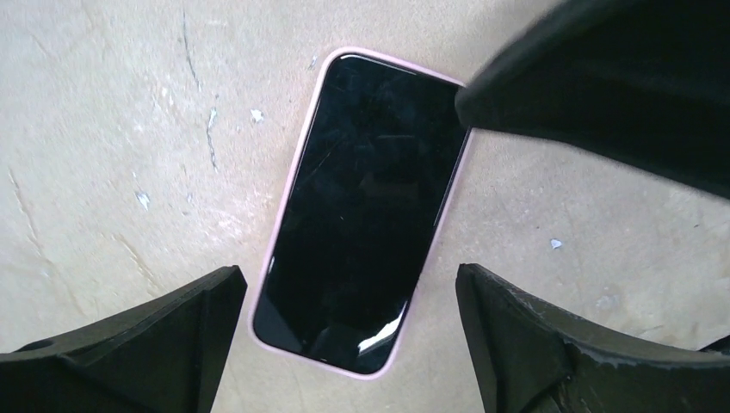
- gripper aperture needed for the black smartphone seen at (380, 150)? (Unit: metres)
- The black smartphone seen at (380, 150) is approximately 0.073 m in width.
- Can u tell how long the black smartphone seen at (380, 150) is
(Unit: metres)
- Lengthwise, the black smartphone seen at (380, 150) comes in at around 0.148 m.
